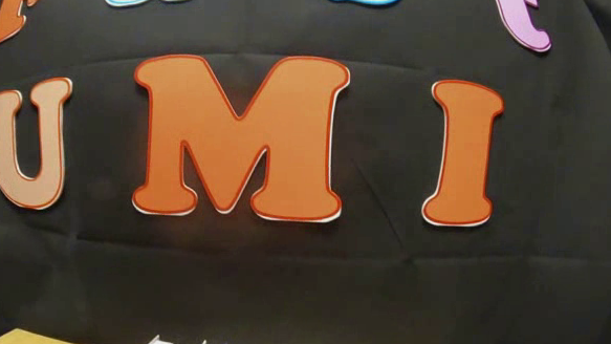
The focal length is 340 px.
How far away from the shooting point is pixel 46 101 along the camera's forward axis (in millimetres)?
506

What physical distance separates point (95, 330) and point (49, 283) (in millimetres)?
160

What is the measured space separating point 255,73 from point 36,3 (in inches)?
24.07

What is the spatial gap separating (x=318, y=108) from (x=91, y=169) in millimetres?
416

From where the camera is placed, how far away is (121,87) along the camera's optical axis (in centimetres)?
52.1

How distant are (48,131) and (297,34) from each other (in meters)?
0.505

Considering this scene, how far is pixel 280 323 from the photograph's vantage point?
0.569 meters

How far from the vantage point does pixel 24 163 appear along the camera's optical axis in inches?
20.14

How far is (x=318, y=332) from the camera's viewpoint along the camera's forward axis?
57.4 cm

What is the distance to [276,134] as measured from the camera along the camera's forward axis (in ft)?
1.721

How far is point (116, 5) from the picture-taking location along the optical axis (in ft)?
1.733

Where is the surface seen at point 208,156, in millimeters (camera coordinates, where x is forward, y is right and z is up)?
(524, -154, 30)

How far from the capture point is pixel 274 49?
1.747 feet

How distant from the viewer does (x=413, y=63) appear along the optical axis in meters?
0.548

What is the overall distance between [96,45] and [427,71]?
1.999 feet

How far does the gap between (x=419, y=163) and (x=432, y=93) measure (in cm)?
14.0

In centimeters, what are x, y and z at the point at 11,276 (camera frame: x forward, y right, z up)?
(51.5, -66.8, -24.8)

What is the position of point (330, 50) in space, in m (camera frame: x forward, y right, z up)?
(0.538, 0.048, 0.233)
